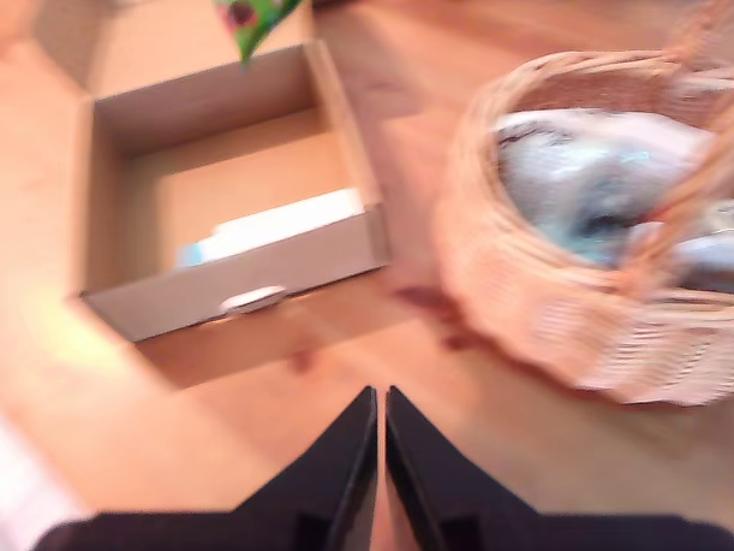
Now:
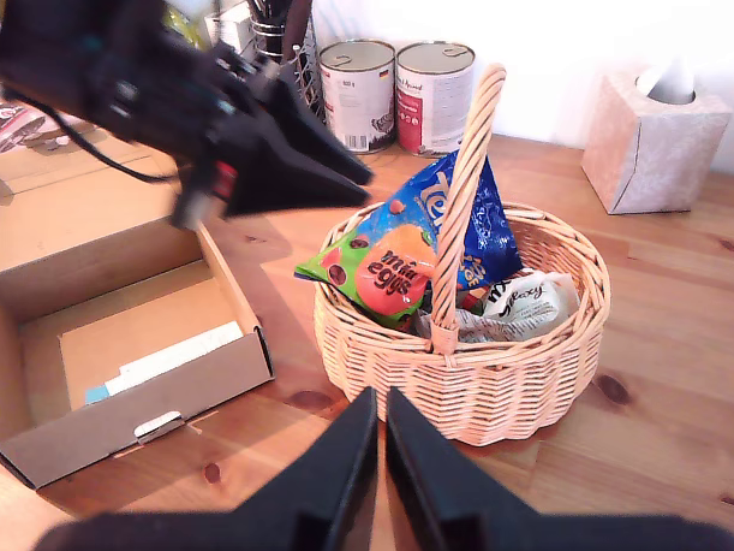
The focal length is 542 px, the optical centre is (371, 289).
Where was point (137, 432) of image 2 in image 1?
[232, 302]
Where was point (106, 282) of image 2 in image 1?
[215, 121]
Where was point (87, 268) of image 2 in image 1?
[195, 103]
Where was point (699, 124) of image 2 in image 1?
out of view
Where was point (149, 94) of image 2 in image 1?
out of view
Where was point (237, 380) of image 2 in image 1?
[345, 263]
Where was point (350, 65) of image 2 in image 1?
out of view
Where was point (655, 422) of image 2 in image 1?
out of view
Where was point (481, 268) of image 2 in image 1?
hidden
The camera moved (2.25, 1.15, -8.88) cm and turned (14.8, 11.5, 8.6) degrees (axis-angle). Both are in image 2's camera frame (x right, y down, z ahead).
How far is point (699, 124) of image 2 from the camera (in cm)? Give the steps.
In image 1: out of view, so can't triangulate
Estimated depth ~ 55.5 cm
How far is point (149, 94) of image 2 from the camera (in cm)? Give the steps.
In image 1: out of view, so can't triangulate
Estimated depth ~ 26.9 cm
